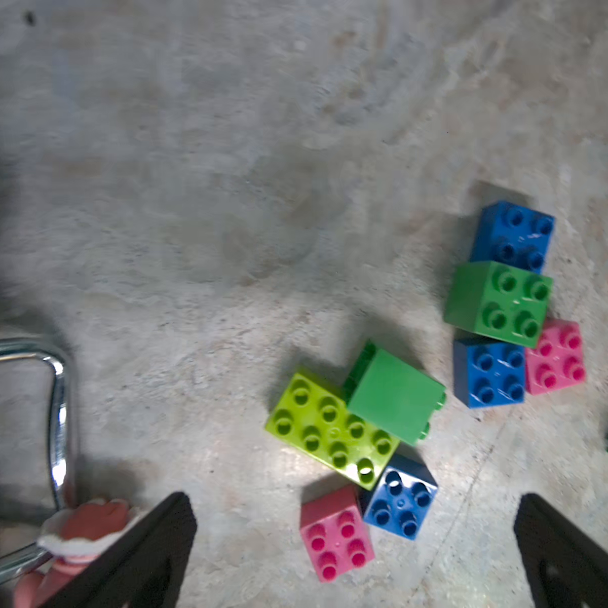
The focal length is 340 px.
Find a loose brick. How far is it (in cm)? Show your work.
Location: (497, 303)
Edge pixels: (488, 336), (507, 265)
Size in the image = √((507 - 488)² + (336 - 265)²) = 73 px
Actual size ≈ 3.1 cm
Distance = focal length · actual size / size in the image = 340 · 3.1 / 73 = 14.4 cm
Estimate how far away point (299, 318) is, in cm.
18.4
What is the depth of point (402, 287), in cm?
18.9
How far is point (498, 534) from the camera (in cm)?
21.1
